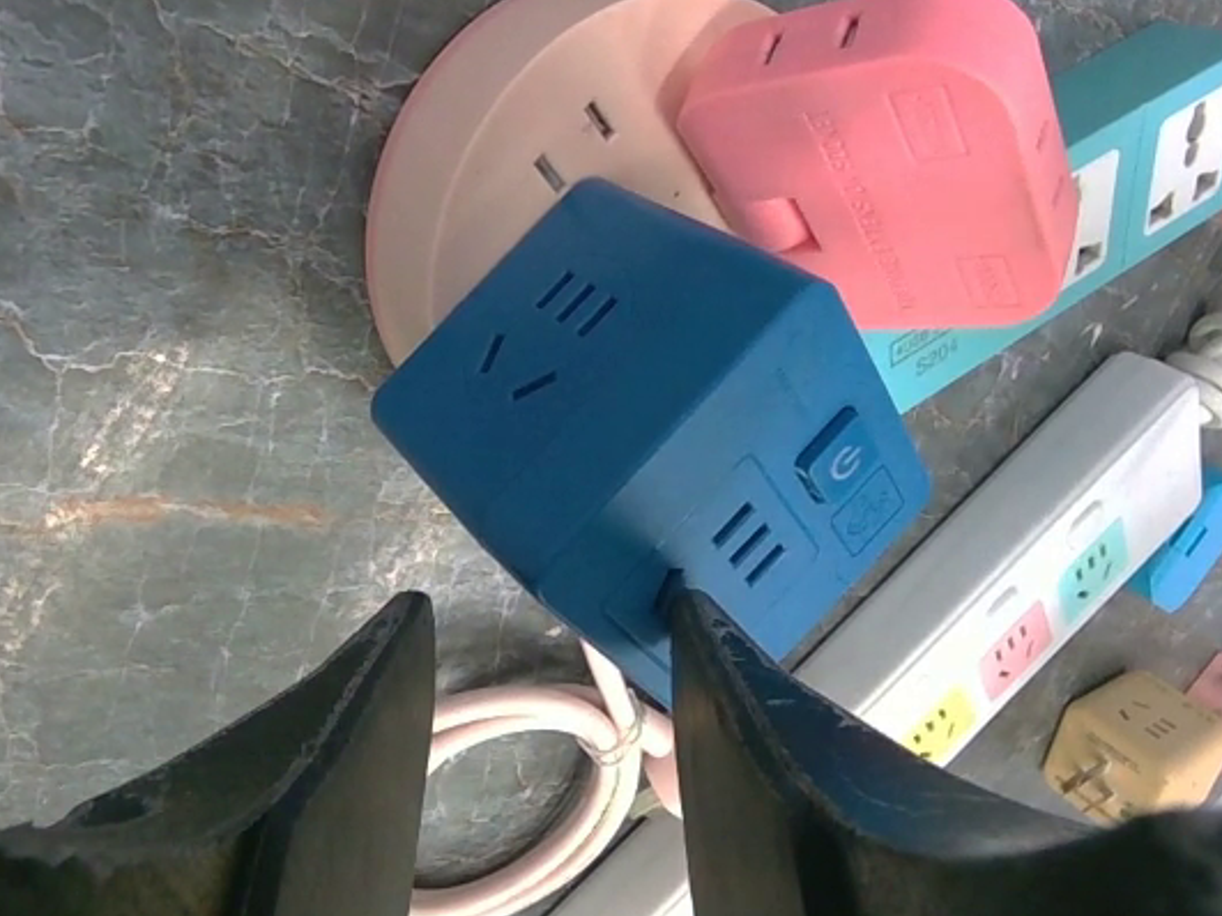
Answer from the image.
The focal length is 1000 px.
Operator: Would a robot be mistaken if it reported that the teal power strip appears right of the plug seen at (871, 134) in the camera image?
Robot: No
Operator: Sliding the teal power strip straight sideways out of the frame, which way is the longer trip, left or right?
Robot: Left
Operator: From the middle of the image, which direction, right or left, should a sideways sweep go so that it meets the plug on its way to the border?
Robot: Right
